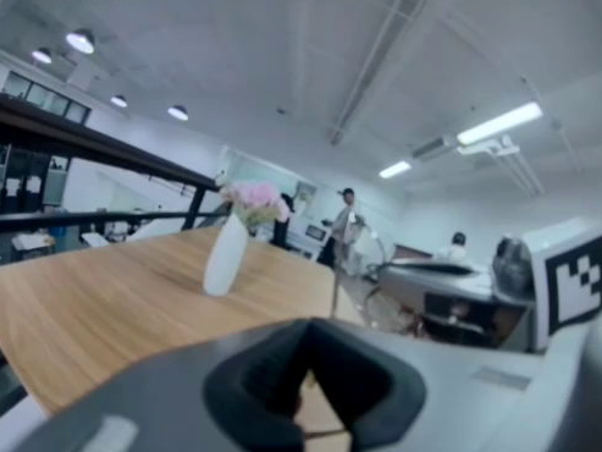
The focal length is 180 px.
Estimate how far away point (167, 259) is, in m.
0.443
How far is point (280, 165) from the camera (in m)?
5.033
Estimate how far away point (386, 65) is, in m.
1.863
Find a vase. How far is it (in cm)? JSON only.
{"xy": [225, 258], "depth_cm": 39.5}
